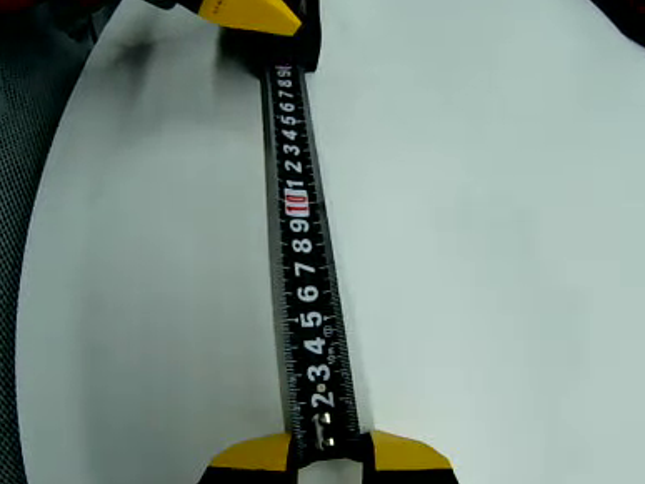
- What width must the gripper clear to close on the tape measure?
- 0.022 m
